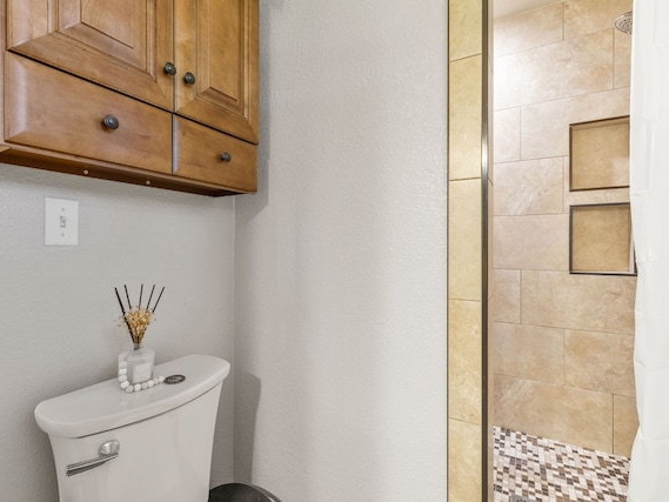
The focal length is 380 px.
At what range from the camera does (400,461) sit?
97 centimetres

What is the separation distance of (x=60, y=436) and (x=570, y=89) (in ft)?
8.36

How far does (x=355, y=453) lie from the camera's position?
1039 mm

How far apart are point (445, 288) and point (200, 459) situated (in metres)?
0.74

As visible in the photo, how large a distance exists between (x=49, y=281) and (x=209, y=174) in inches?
17.0

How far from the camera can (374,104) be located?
1.01 m

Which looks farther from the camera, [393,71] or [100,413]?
[393,71]

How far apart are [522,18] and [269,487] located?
8.67ft

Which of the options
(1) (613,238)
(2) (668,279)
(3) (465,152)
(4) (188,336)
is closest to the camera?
(2) (668,279)

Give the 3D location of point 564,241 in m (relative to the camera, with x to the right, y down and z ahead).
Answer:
(1.25, -0.05, 2.10)

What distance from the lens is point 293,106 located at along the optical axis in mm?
1154

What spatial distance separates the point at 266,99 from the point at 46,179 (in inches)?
26.0

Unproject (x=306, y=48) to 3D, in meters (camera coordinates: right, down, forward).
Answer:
(-0.08, -0.60, 1.13)

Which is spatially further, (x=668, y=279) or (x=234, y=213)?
(x=234, y=213)

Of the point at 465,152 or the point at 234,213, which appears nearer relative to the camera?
the point at 465,152

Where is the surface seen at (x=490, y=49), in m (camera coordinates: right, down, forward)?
(0.37, -0.48, 0.92)

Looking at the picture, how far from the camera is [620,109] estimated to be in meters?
1.95

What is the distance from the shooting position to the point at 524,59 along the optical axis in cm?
221

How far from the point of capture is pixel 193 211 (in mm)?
1169

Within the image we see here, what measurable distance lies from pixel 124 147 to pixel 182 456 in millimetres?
719

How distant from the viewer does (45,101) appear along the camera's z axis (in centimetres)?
65

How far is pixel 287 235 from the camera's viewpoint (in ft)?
3.81

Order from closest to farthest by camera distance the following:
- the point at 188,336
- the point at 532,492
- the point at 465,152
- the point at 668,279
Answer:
the point at 668,279, the point at 465,152, the point at 188,336, the point at 532,492
